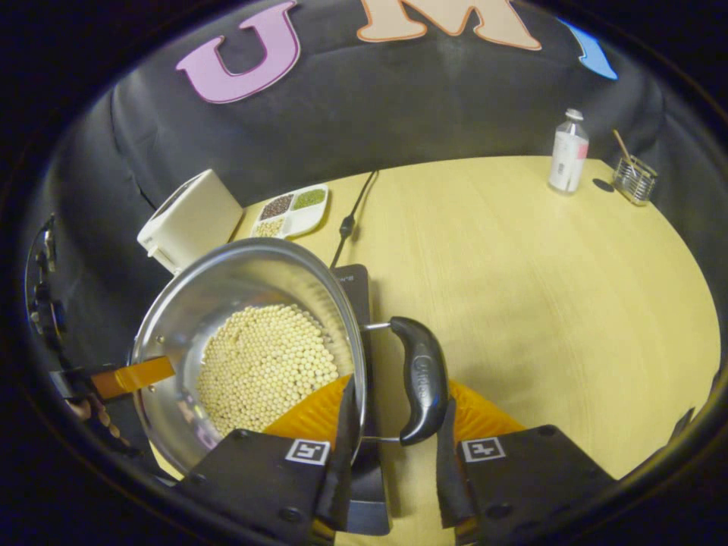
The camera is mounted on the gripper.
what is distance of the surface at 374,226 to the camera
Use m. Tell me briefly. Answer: Around 0.383 m.
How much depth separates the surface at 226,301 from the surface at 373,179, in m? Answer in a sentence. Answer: The surface at 373,179 sits 0.247 m further back.
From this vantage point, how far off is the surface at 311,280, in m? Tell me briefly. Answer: Maybe 0.179 m.
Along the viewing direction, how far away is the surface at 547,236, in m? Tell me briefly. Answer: Roughly 0.281 m from the viewpoint.
